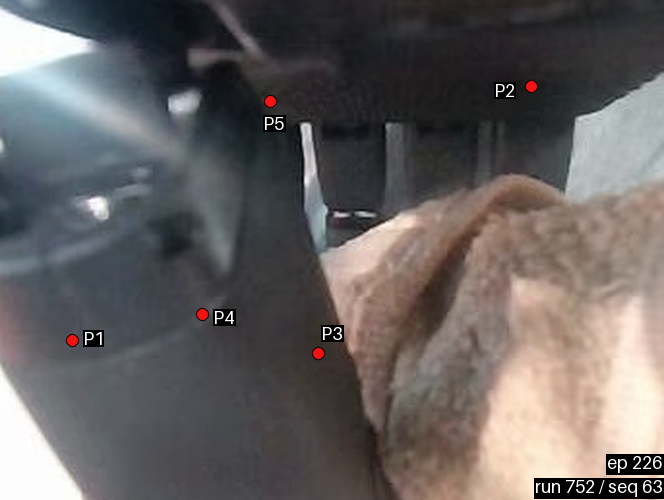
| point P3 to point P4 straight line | 1.6 centimeters |
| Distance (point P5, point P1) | 3.3 centimeters |
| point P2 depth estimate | 6.4 centimeters |
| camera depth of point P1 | 5.5 centimeters |
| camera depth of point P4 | 5.6 centimeters |
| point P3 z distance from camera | 6.7 centimeters |
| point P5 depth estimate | 6.9 centimeters |
